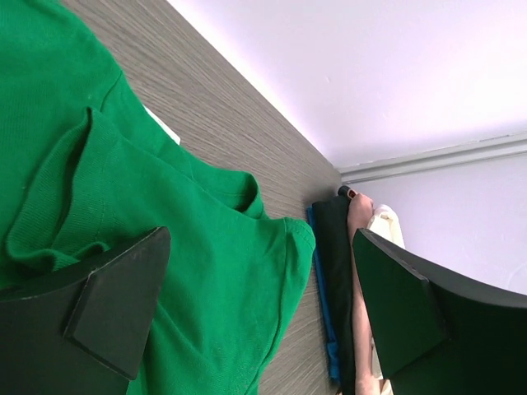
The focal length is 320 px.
Is the gripper to the left of the green t-shirt located at (x=94, y=176) in the image? Answer yes or no. no
From where this photo was taken, how far away is the green t-shirt located at (x=94, y=176)? Answer in a sentence. It's 11.8 cm away.
